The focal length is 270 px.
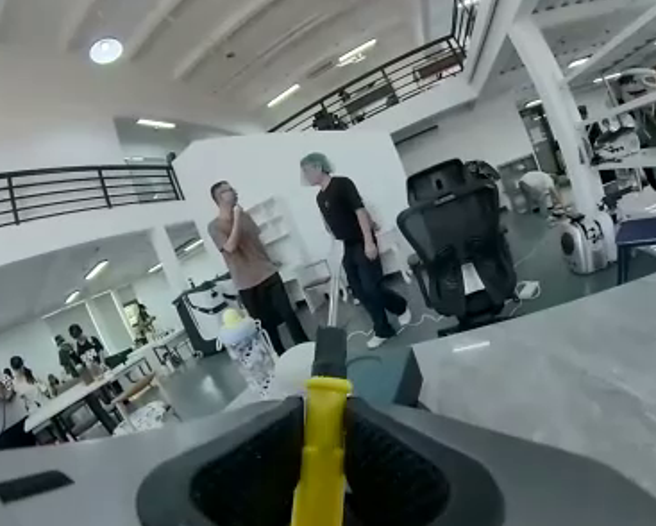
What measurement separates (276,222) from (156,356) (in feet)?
9.67

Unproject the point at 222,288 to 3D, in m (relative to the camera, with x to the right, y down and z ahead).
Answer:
(-1.736, 0.426, 4.241)

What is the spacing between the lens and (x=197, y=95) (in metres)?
5.86

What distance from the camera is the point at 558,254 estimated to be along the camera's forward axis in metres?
2.37

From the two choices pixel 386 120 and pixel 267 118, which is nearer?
pixel 386 120

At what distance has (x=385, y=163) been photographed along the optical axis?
376.6cm

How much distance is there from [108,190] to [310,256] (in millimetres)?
3642

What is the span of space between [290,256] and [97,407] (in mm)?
3338

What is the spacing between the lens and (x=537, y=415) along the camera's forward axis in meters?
0.28

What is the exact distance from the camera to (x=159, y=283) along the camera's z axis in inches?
214.42

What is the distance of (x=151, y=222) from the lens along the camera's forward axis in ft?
13.75

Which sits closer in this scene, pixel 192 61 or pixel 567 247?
pixel 567 247

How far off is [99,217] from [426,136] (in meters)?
6.35

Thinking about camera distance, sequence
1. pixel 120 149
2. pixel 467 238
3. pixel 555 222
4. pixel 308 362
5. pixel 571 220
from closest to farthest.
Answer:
pixel 308 362 < pixel 467 238 < pixel 571 220 < pixel 555 222 < pixel 120 149

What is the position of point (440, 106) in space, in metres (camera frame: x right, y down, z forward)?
(2.137, -2.970, 4.499)

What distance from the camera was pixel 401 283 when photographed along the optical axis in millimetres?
3707

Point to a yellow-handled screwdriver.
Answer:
(319, 478)

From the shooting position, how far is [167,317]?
5.42 meters
